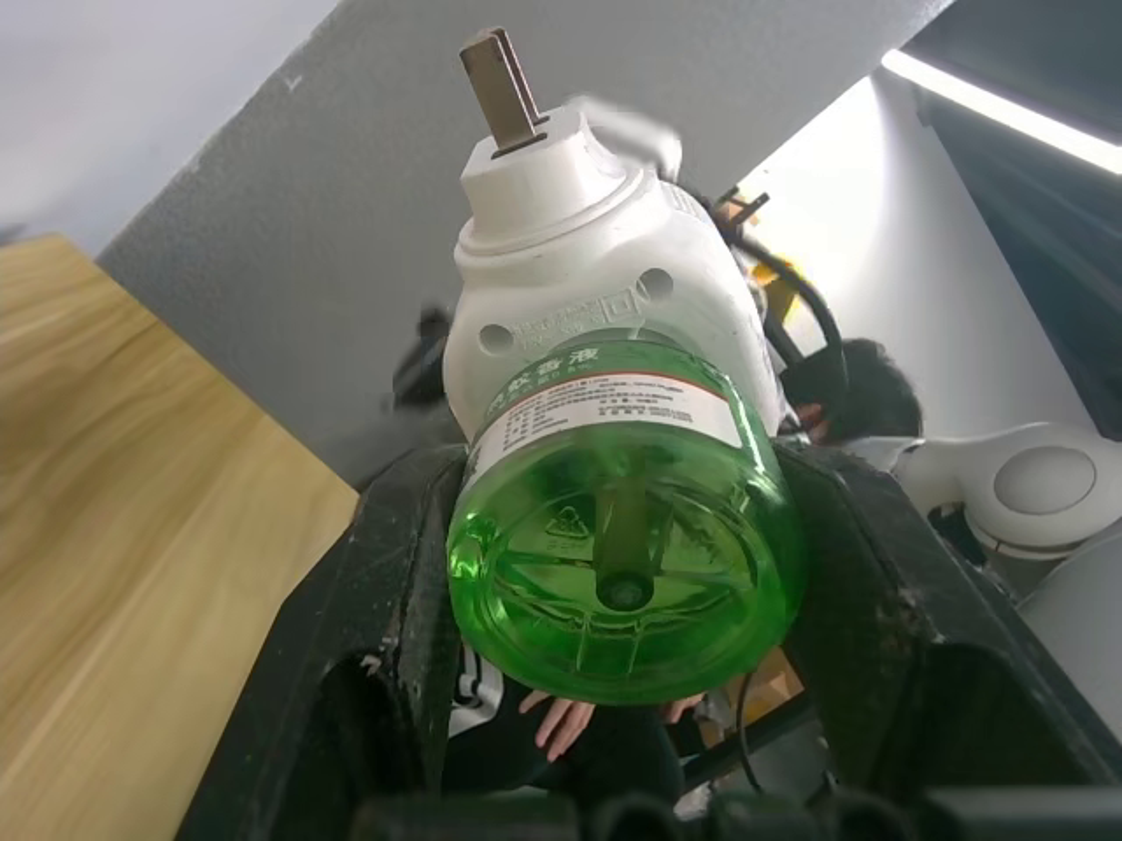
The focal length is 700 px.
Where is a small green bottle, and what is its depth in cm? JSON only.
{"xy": [628, 559], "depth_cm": 8.0}
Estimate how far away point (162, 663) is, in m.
0.326
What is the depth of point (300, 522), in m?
0.484
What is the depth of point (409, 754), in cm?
6.3
